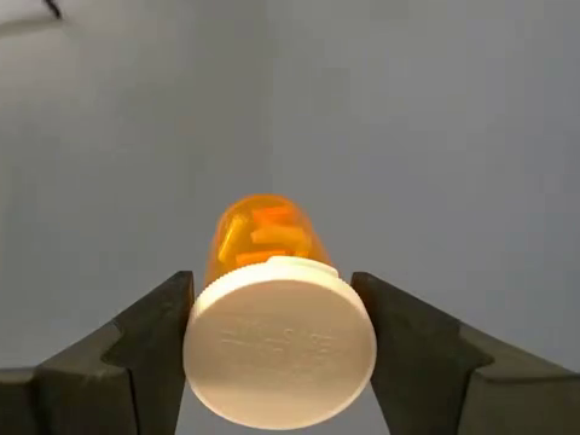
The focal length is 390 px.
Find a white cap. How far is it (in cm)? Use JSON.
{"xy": [280, 342], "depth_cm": 8.7}
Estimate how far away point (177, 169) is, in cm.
29.7
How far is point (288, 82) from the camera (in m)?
0.30
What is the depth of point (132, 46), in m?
0.34
